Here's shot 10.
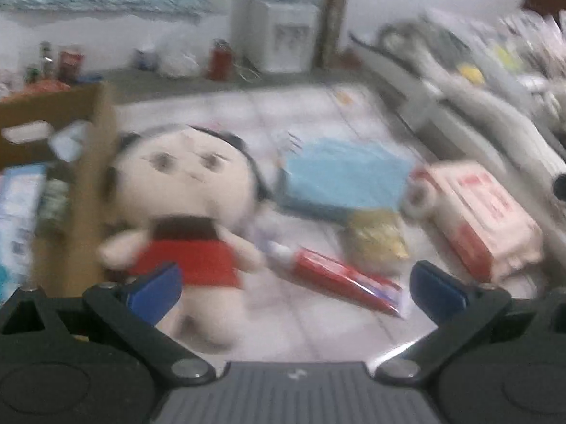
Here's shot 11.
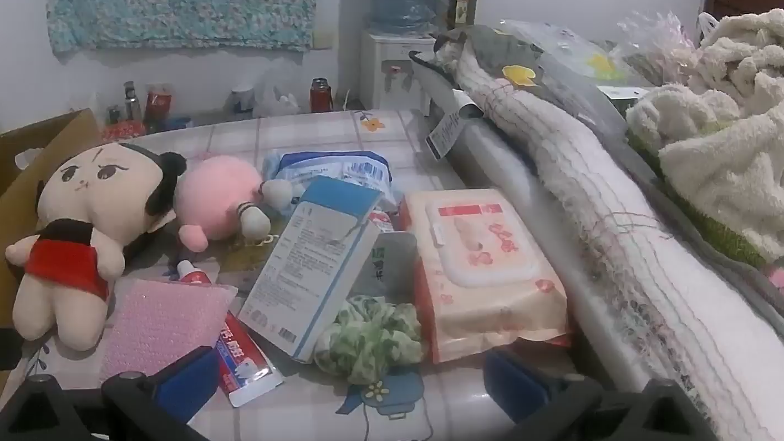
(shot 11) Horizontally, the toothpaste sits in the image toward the left.
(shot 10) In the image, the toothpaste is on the right.
